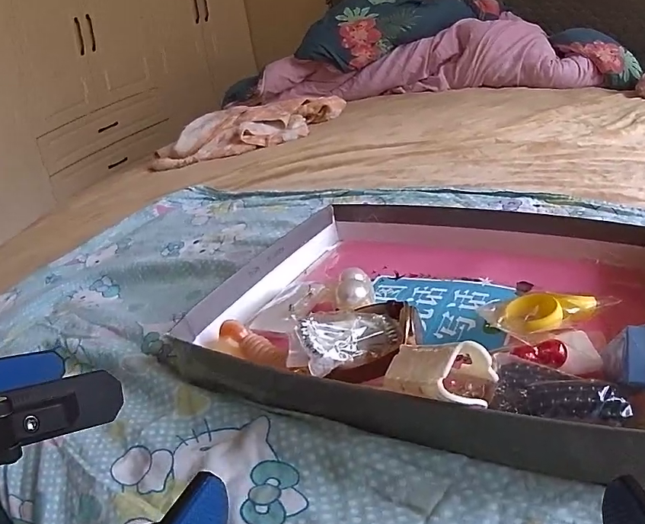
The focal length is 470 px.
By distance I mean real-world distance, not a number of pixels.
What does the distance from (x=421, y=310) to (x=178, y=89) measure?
2.62 m

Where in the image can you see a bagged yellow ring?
[541,311]

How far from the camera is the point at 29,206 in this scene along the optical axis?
1912mm

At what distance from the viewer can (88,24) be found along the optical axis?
1.96 m

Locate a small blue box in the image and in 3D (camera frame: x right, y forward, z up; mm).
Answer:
[644,346], at (145, 173, -34)

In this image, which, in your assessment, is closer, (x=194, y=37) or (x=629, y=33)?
(x=629, y=33)

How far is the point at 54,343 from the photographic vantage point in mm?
417

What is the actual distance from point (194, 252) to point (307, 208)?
14.9 cm

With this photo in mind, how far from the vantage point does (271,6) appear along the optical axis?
8.774ft

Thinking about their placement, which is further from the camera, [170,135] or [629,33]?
[170,135]

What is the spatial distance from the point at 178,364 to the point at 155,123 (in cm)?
245.4

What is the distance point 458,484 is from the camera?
0.20 m

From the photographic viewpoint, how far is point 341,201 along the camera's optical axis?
575 millimetres

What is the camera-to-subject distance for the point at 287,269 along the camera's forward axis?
407mm

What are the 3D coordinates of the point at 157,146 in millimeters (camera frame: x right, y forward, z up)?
(-943, 2484, 671)

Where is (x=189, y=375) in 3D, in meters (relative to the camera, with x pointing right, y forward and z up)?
(-0.094, 0.309, -0.075)

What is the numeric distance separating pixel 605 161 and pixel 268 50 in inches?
106.41

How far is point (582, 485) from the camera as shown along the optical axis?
6.89 inches

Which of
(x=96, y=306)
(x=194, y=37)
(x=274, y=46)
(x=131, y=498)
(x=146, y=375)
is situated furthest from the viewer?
(x=274, y=46)
